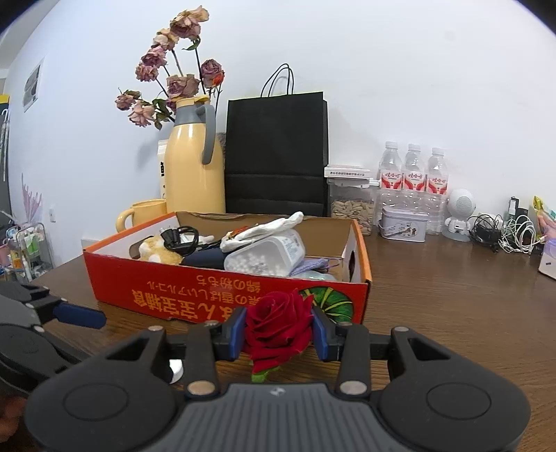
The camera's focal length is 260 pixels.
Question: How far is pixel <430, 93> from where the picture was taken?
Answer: 505 millimetres

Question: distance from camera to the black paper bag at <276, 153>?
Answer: 584 millimetres

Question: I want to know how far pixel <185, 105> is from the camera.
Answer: 475 millimetres

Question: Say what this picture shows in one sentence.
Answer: The picture shows a black gripper at a red crinkled object on a wooden table, in front of an open red box of mixed items, a pitcher of flowers, a black bag and plastic bottles.

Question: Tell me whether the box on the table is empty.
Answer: No, the box has several items in it.

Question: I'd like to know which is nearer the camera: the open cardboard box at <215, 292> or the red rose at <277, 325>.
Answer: the red rose

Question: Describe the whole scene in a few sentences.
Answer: A dark gripper reaches over a brown wooden table, with a crinkled red object between its jaws. Behind it is an open red box filled with assorted items, including a black pair of headphones or similar gear and some white objects. Farther back are a yellow pitcher holding dried-looking flowers, a black paper bag, clear bottles and some cables, all in front of a white wall.

